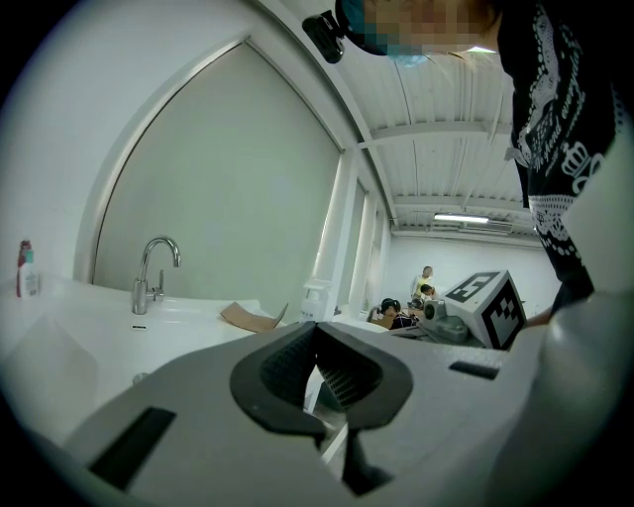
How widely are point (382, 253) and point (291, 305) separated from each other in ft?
8.478

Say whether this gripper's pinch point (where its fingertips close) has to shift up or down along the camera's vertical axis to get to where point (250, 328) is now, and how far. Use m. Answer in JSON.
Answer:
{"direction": "down", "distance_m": 0.249}

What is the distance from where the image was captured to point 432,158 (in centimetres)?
170.9

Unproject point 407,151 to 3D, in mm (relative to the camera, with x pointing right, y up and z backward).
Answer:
(1383, 1463, -1753)

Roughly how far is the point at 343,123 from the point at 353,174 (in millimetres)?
613

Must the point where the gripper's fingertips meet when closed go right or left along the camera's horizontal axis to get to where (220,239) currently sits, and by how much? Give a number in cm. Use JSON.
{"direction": "left", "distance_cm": 50.9}

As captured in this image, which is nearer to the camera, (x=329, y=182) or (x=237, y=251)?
(x=237, y=251)

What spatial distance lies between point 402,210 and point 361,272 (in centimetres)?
219.4

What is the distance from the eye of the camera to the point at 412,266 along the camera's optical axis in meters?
3.467

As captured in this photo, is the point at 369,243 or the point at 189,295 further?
the point at 369,243

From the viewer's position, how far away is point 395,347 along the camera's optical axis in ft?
0.198

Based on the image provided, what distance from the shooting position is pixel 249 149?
2.539 feet

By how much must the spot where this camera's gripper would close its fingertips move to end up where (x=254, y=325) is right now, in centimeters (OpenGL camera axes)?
(-24.7, -24.9, -42.1)

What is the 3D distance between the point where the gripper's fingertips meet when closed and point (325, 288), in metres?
0.337

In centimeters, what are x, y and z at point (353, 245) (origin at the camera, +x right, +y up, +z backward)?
(60.6, 6.9, -227.5)

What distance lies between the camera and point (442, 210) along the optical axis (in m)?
2.658

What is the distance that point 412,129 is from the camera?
1.299 meters

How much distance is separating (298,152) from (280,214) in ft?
1.891

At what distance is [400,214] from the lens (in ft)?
11.466

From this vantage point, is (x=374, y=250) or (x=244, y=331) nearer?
(x=244, y=331)

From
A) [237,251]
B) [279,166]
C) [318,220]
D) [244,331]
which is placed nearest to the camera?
[244,331]

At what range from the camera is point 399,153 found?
6.125ft

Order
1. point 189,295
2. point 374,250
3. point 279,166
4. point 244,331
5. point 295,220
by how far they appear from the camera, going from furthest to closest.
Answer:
1. point 374,250
2. point 295,220
3. point 279,166
4. point 189,295
5. point 244,331

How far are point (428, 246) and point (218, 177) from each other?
446.6 centimetres

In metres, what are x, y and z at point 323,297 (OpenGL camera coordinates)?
(0.028, -0.147, -0.441)

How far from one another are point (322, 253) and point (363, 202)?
1.540 meters

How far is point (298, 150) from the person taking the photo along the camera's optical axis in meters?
1.123
